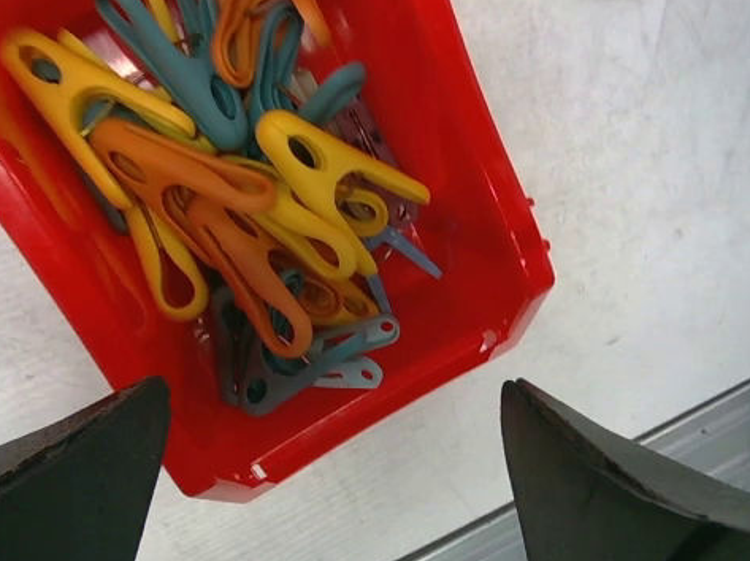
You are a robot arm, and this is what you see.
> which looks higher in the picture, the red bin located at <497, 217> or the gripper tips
The red bin located at <497, 217>
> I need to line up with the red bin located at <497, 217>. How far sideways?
Right 4.3 centimetres
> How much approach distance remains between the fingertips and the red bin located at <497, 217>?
5.3 centimetres
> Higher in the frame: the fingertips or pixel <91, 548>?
The fingertips
